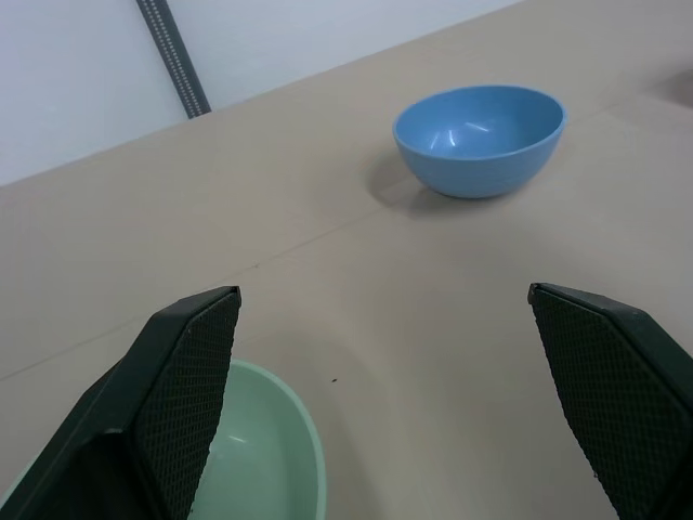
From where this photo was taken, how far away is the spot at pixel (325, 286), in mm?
315mm

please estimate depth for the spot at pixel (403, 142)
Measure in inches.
13.3in

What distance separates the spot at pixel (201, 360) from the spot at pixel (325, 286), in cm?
24.0cm

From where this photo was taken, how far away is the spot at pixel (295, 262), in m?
0.344m

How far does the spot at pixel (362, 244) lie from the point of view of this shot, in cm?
34.2cm

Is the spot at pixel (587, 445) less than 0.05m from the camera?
nope

